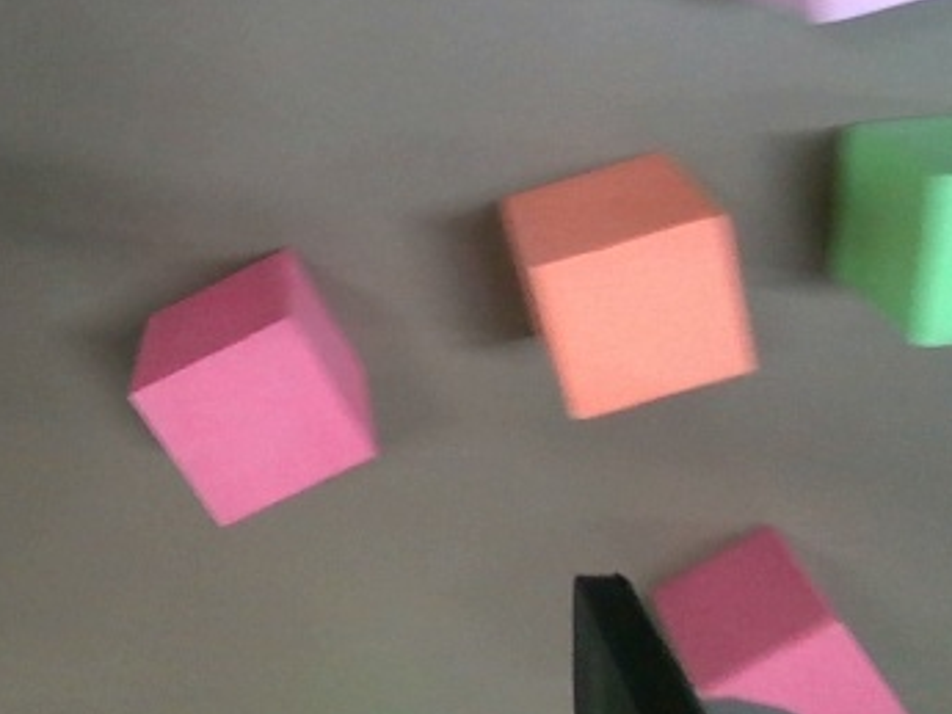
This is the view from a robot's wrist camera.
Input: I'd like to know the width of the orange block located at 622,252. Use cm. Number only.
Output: 6.5
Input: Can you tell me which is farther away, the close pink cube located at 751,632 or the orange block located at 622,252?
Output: close pink cube
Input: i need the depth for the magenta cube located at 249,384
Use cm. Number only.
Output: 33.8
